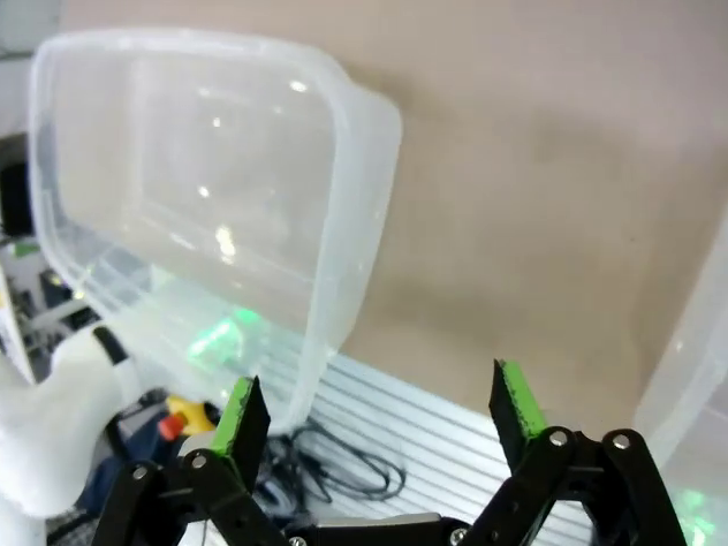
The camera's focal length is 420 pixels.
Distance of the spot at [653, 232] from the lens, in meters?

0.189 meters

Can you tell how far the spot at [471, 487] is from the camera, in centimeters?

48.3 centimeters

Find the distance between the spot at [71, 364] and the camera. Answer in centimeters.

38.5 centimeters

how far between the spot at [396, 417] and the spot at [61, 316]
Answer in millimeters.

1513 millimeters

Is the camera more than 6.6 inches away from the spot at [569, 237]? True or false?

True

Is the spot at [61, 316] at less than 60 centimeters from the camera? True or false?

False

